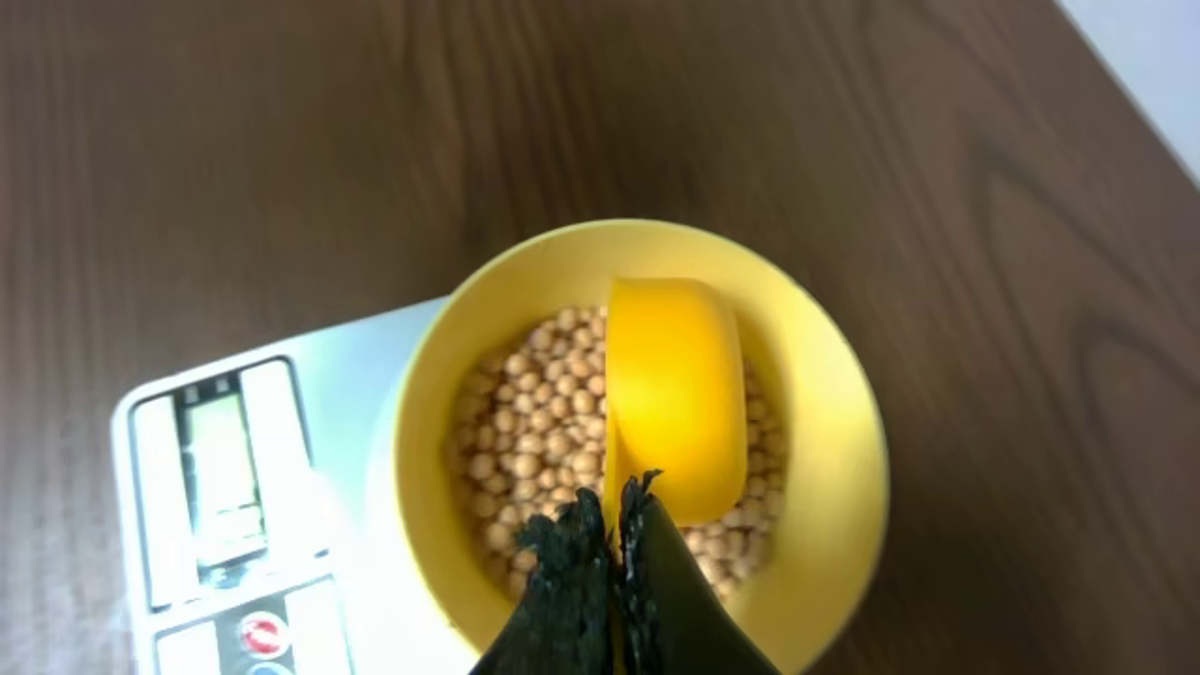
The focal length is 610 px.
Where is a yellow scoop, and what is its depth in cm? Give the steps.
Location: (677, 400)
Opposite edges: (607, 401), (742, 402)
Span in the image = sqrt((742 - 607)**2 + (402 - 401)**2) = 135 px
Physical span ~ 3.0 cm
Distance = focal length * physical span / span in the image = 610 * 3.0 / 135 = 13.6 cm
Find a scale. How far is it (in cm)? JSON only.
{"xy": [272, 578], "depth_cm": 18.4}
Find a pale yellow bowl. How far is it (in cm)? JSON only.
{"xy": [539, 291], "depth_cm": 17.8}
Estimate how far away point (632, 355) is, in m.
0.131
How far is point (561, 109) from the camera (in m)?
0.276
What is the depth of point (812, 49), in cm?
30.4
